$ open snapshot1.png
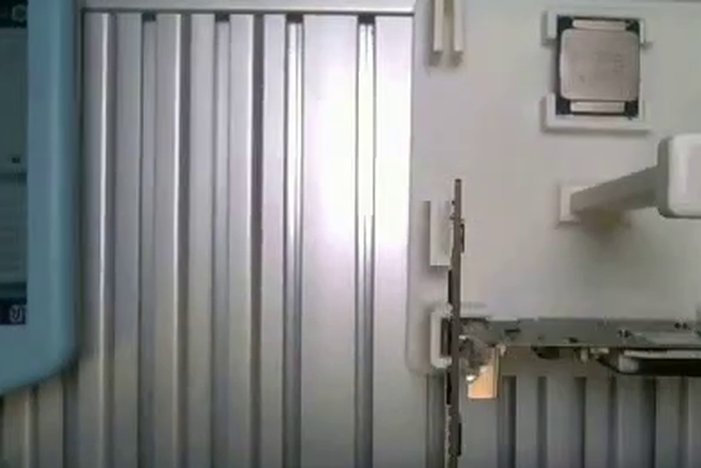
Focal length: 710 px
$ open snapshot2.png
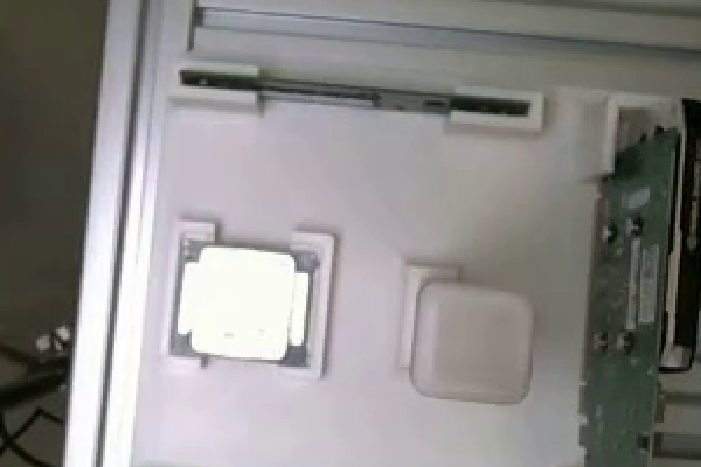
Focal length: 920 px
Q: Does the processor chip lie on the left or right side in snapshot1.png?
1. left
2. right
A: 2. right
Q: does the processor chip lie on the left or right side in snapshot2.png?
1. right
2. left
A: 2. left
